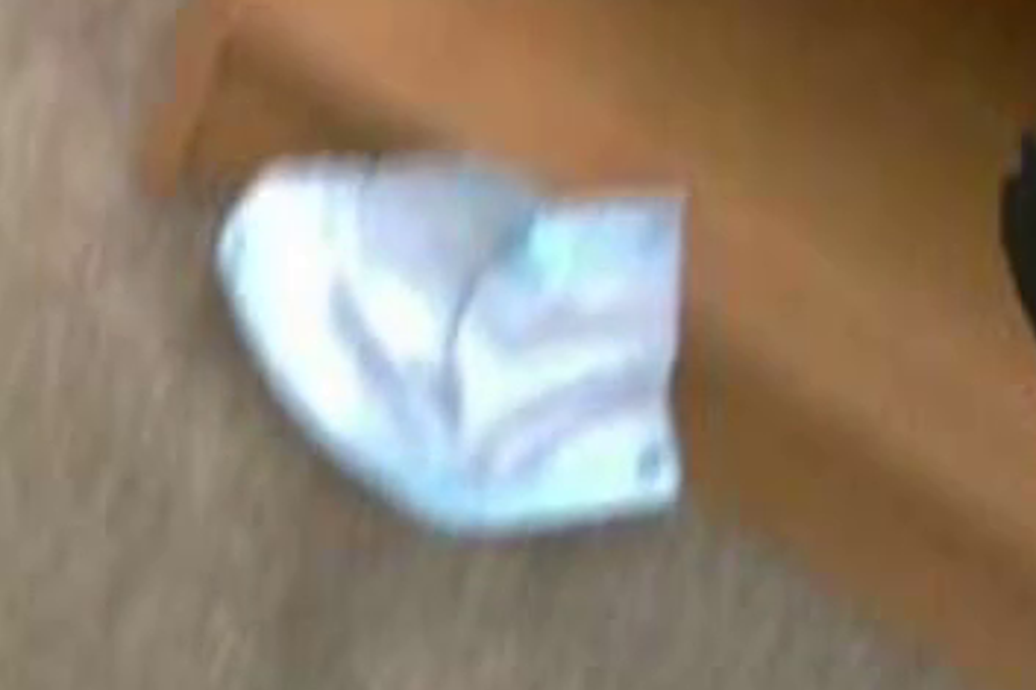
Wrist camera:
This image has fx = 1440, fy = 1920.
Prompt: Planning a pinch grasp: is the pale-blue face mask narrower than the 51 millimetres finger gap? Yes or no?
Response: no

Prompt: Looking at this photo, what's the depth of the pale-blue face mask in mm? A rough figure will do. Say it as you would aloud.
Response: four hundred ten millimetres

